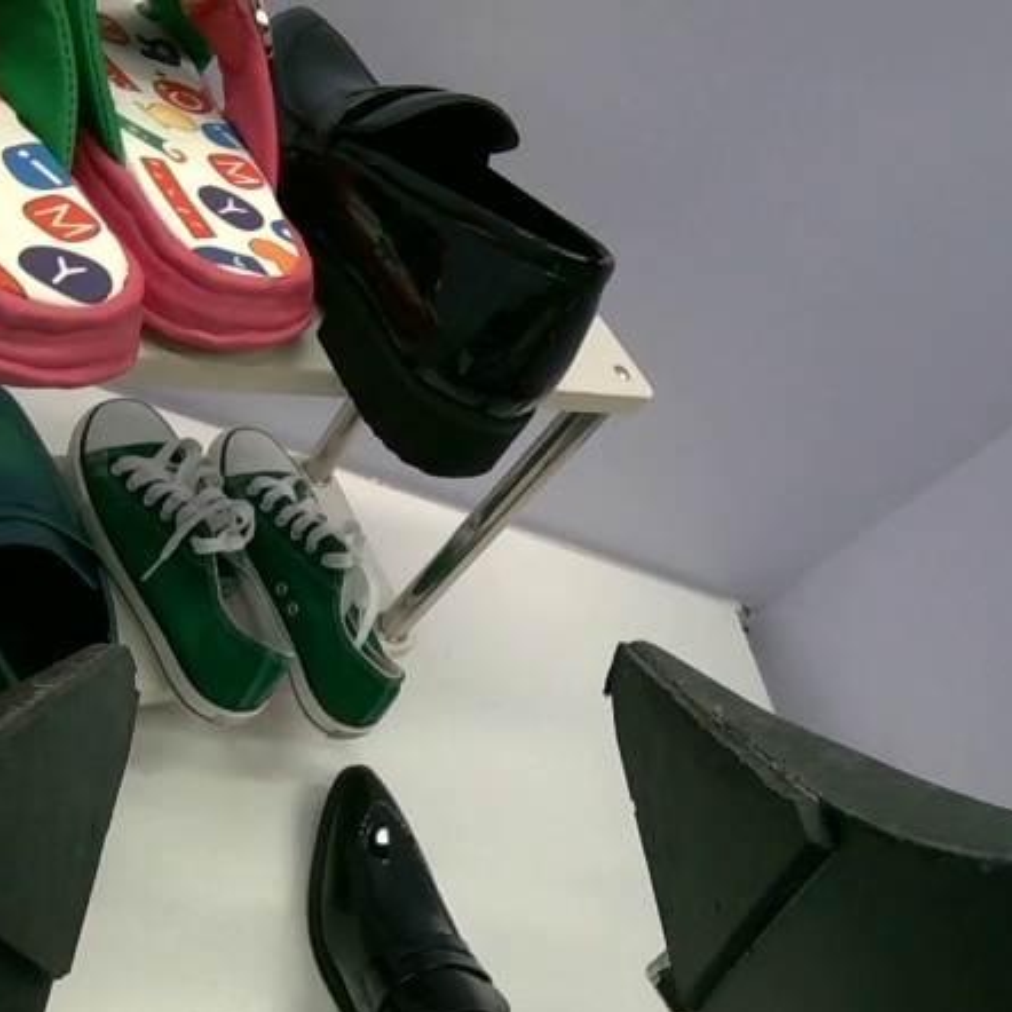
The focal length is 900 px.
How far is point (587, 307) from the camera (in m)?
0.33
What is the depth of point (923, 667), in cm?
93.4
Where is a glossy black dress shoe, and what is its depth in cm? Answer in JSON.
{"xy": [459, 287], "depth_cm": 33.0}
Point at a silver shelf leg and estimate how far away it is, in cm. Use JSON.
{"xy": [571, 429], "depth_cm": 54.4}
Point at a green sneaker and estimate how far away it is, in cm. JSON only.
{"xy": [317, 584], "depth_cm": 60.8}
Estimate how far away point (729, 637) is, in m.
1.07
